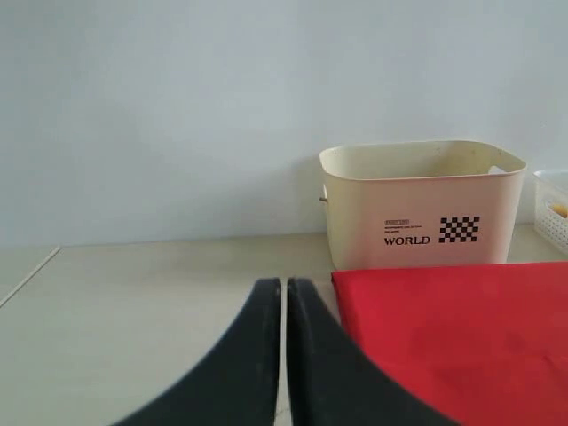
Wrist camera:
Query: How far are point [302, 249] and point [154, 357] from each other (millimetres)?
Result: 278
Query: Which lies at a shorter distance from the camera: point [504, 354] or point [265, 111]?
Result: point [504, 354]
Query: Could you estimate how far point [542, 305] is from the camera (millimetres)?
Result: 473
